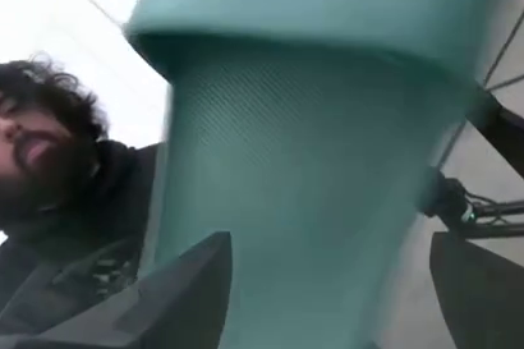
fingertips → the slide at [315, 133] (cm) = 4.7
